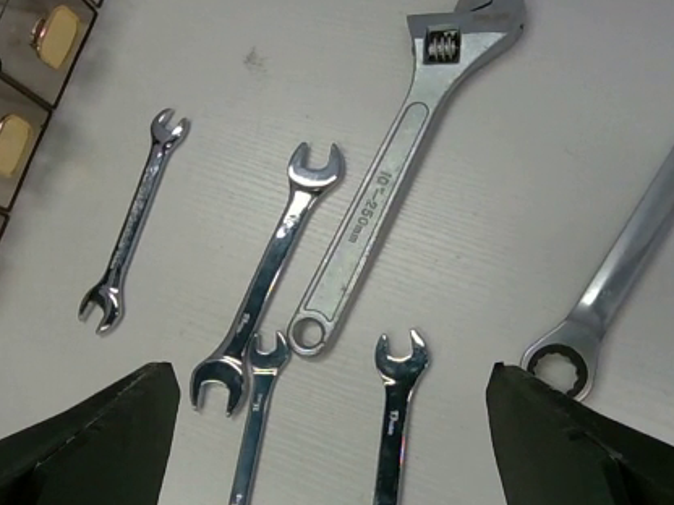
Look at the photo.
camera-to-spot at x=80, y=2 distance - 437mm
Euclidean the spot at x=49, y=46–the spot at x=166, y=426 - 355mm
distance camera to the spot at x=49, y=46 - 413mm
the spot at x=157, y=379 depth estimate - 136mm
estimated depth of the spot at x=166, y=426 - 140mm
distance between the spot at x=63, y=190 and the spot at x=80, y=2 - 128mm
